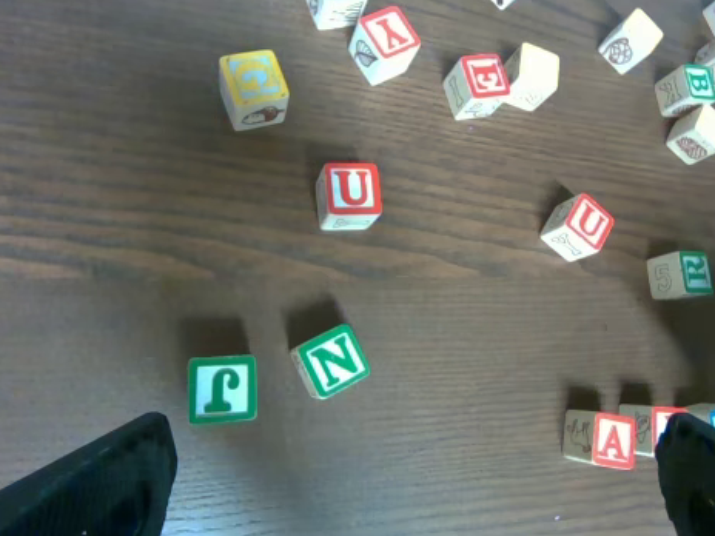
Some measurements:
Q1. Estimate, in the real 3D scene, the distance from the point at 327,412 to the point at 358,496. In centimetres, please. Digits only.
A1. 4.9

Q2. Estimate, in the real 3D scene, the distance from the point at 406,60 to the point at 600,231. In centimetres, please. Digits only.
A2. 16.7

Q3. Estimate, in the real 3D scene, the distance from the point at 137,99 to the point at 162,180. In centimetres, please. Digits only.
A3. 5.0

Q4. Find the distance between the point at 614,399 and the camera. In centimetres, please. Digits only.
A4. 32.3

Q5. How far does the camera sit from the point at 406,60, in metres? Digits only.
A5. 0.316

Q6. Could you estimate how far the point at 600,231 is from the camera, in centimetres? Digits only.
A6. 31.2

